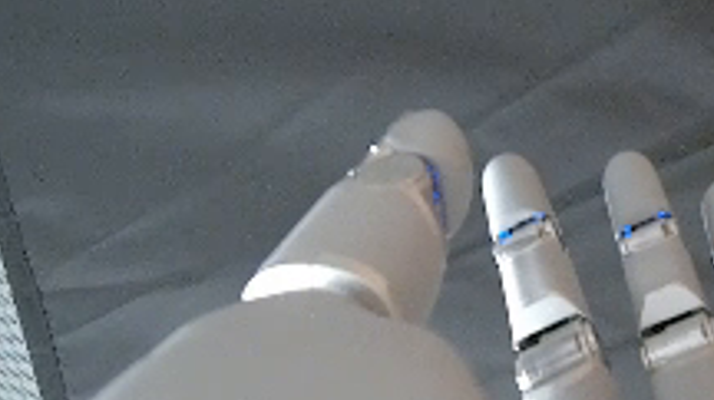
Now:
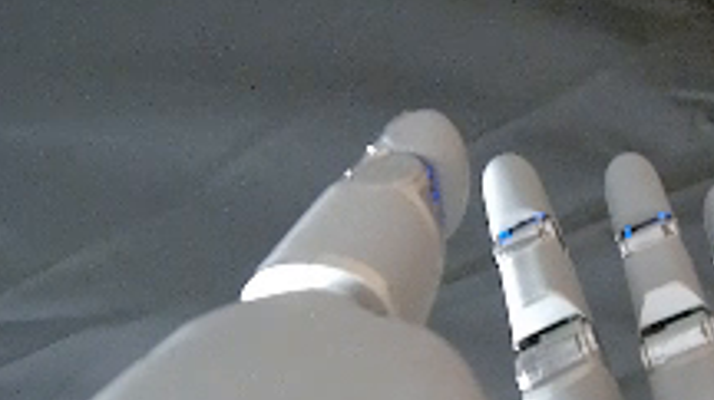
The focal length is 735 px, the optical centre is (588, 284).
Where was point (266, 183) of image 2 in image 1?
[313, 148]
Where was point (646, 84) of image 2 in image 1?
[685, 36]
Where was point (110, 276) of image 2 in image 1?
[169, 242]
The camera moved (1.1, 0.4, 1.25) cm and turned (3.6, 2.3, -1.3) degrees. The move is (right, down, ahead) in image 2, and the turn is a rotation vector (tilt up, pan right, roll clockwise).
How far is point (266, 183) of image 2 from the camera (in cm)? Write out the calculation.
Same point in image 1: (313, 148)
Lens distortion: small, but non-square pixels can throw off triangulation
Estimated depth ≈ 62.7 cm
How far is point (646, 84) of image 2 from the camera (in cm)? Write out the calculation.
Same point in image 1: (685, 36)
Lens distortion: small, but non-square pixels can throw off triangulation
Estimated depth ≈ 55.6 cm
